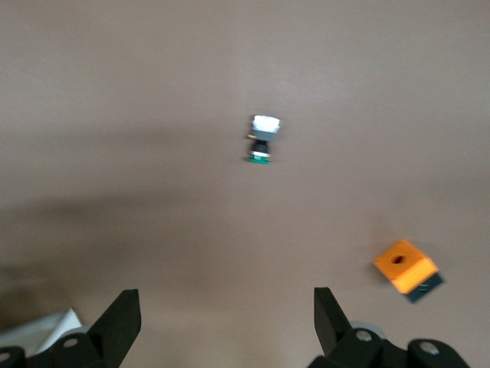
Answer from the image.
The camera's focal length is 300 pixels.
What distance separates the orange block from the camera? 51.8 centimetres
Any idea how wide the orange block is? 7.6 centimetres
